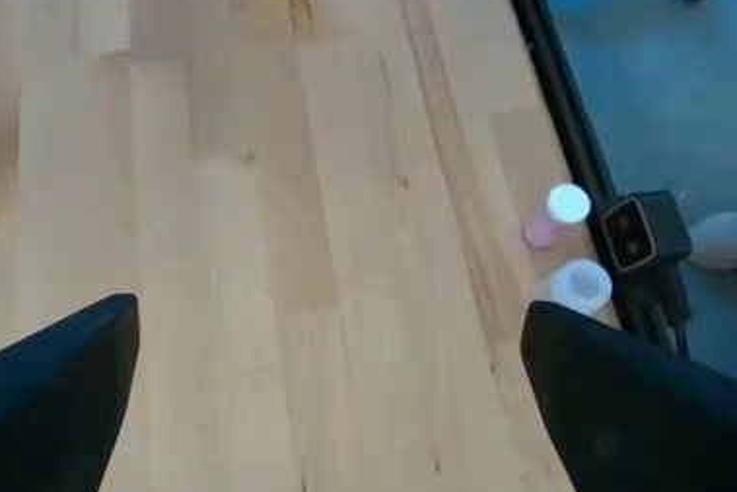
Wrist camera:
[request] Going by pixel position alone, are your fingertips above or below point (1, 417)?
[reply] above
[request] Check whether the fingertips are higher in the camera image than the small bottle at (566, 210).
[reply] no
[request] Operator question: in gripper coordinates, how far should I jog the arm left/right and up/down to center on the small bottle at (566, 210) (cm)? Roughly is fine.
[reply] 17 to the right, then 8 down
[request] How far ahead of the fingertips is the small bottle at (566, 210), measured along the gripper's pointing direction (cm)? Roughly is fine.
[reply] 28
